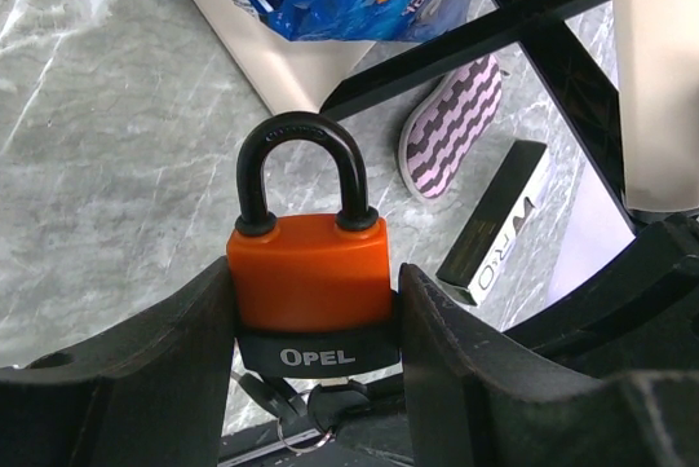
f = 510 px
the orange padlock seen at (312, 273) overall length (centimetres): 6.9
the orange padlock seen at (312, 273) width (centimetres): 4.0
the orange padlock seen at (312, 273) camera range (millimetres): 126
